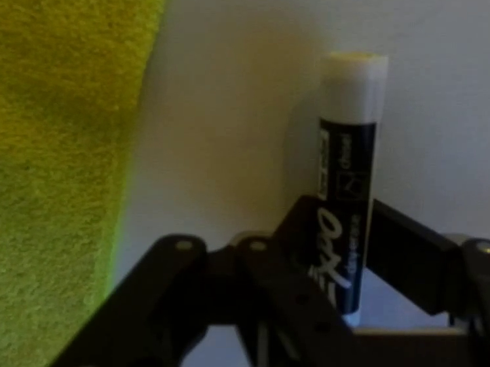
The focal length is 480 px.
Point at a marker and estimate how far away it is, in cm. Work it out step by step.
Pixel: (353, 76)
Opposite edges: (318, 184), (370, 190)
Span in the image = sqrt((370 - 318)**2 + (190 - 184)**2) = 52 px
True span ~ 1.5 cm
Distance = focal length * true span / span in the image = 480 * 1.5 / 52 = 13.8 cm
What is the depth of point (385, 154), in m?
0.165
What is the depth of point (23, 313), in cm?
19.3
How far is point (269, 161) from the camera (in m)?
0.169
